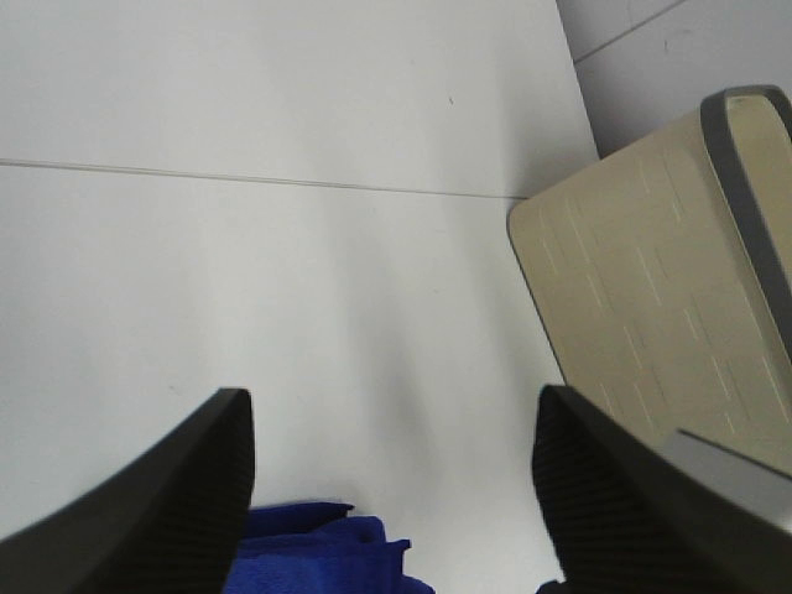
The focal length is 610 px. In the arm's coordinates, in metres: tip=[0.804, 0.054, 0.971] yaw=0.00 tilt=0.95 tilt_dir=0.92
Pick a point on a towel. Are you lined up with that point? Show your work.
Towel: at (303, 547)
Going straight down, the gripper lands at: (46, 462)
Offset right in the picture ≈ 0.137 m
Offset up in the picture ≈ -0.043 m
Picture right, in the arm's axes = (cos(yaw), sin(yaw)) = (cos(0.00), sin(0.00)) = (1.000, 0.000)
Picture up, in the arm's axes = (-sin(yaw), cos(yaw)) = (0.000, 1.000)
Move = offset right · picture right + offset up · picture up = 0.137 · (1.000, 0.000) + (-0.043) · (0.000, 1.000) = (0.137, -0.043) m
New position = tip + move = (0.804, 0.054) + (0.137, -0.043) = (0.941, 0.011) m
Length of the move = √(0.137² + (-0.043)²) = 0.144 m
Lined up (within 0.02 m)? 0.144 ≥ 0.02, so no
